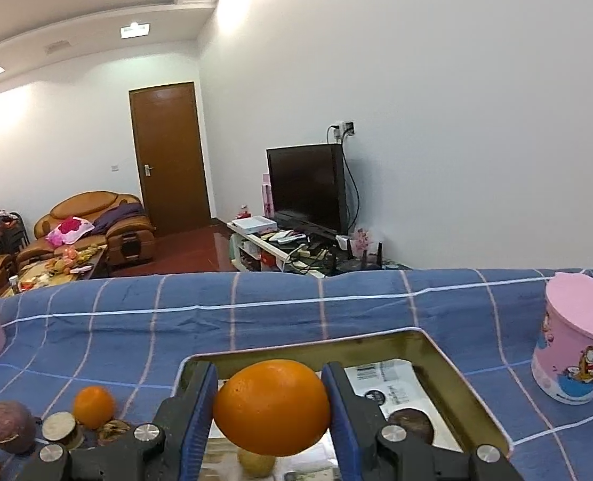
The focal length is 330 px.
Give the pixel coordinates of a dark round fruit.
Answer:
(412, 424)

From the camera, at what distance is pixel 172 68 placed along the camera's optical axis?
12.437 ft

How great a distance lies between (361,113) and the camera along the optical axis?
4.919ft

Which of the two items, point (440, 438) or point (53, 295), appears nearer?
point (440, 438)

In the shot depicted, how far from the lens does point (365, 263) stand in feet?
4.171

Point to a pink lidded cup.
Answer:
(583, 339)

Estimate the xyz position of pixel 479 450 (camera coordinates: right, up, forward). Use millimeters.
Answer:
(48, -50, 60)

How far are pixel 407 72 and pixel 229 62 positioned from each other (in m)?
2.318

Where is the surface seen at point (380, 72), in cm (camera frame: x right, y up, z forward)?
(38.7, 76.6, 131.3)

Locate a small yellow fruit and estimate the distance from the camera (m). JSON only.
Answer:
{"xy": [255, 462], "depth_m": 0.167}

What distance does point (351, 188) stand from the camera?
5.400 feet

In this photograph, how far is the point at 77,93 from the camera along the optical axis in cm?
323.2

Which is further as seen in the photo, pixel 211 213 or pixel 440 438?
pixel 211 213

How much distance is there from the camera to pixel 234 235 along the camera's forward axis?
8.127 feet

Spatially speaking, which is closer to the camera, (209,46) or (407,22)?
(407,22)

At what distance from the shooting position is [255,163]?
2.796 m

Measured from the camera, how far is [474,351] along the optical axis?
0.273 metres

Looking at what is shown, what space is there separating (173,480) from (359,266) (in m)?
1.317

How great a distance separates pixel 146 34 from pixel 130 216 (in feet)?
7.828

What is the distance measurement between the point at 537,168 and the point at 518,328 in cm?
79.5
